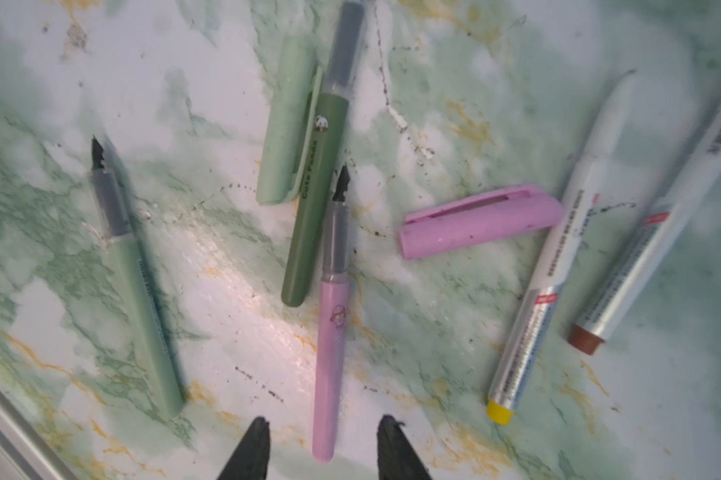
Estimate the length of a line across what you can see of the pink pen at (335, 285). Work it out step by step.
Physical size ≈ 12.6 cm
Edges: (326, 462), (341, 172)
Size in the image = √((341 - 326)² + (462 - 172)²) = 290 px
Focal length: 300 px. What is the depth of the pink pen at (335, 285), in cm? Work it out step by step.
Depth = focal length × physical size / size in the image = 300 × 12.6 / 290 = 13.0 cm
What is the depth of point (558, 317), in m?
0.127
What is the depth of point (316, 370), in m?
0.137
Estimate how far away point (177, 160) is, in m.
0.134
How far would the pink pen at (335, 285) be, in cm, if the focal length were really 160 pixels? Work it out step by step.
Depth = focal length × physical size / size in the image = 160 × 12.6 / 290 = 7.0 cm
